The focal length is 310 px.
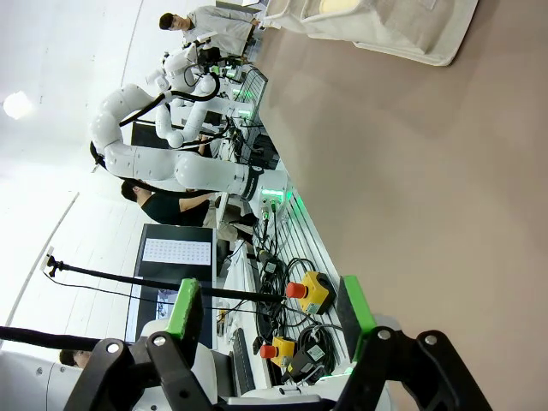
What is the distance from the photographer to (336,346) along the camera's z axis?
635 millimetres

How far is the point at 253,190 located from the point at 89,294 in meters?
2.597

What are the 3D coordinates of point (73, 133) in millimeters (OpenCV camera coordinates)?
(-3254, -1265, 4157)

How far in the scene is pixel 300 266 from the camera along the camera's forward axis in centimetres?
88.1

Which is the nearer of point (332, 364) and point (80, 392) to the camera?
point (80, 392)

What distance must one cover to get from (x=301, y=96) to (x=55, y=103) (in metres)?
4.915

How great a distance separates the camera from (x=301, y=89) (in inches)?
29.30

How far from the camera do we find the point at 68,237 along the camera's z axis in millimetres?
3191

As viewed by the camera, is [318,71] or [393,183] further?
[318,71]

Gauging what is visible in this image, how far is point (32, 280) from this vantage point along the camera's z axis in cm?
244.9

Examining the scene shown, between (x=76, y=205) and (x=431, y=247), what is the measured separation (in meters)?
4.541

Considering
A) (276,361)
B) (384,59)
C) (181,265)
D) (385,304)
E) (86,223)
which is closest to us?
(385,304)

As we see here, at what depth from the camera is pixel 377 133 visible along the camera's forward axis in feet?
1.358

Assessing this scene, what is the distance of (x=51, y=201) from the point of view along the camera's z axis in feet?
11.689

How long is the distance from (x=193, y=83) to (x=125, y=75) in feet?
12.809

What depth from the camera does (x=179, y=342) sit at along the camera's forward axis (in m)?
0.100

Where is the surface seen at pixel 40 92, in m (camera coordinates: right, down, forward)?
(-3.711, -1.894, 3.643)

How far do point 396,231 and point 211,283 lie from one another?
107.9 centimetres

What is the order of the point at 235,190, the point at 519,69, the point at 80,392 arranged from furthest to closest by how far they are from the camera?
the point at 235,190, the point at 519,69, the point at 80,392

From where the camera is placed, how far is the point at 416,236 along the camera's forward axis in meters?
0.312

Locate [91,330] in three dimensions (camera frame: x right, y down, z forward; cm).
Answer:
(-171.0, 111.2, 238.5)

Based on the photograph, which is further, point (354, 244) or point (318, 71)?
point (318, 71)

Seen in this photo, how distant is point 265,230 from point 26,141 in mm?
5088
